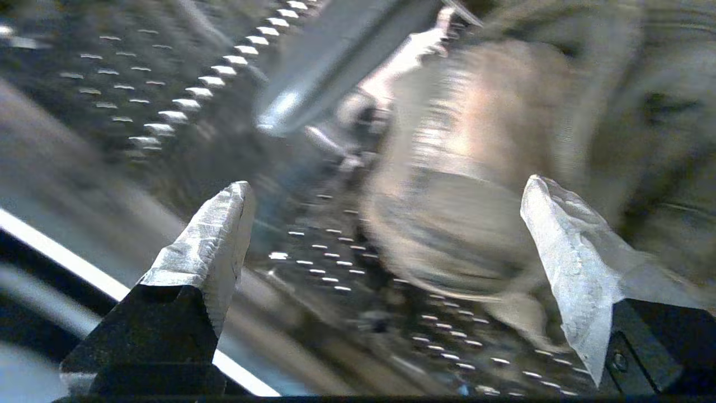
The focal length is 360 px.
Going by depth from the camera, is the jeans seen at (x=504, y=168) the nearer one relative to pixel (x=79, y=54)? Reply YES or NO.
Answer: YES.
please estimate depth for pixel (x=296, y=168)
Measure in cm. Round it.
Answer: 27 centimeters.
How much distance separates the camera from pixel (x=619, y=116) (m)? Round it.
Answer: 0.19 meters.
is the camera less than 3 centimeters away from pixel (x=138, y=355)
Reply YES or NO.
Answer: NO.
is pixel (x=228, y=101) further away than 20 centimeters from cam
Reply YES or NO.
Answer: YES.
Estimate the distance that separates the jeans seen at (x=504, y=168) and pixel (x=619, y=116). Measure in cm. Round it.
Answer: 9 centimeters.
